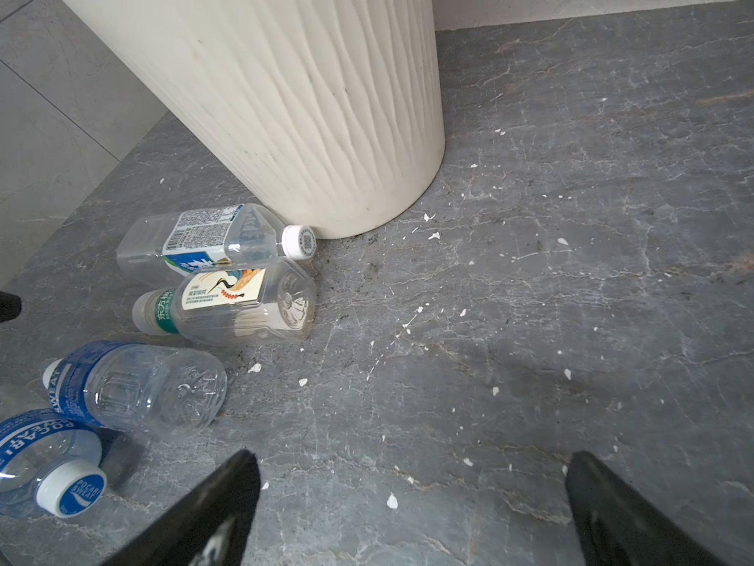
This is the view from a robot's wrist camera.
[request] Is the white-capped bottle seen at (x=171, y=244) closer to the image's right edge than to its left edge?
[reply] no
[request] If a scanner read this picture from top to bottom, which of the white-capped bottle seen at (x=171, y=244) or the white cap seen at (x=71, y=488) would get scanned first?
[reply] the white-capped bottle
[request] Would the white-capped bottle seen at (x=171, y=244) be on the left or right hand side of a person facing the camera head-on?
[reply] right
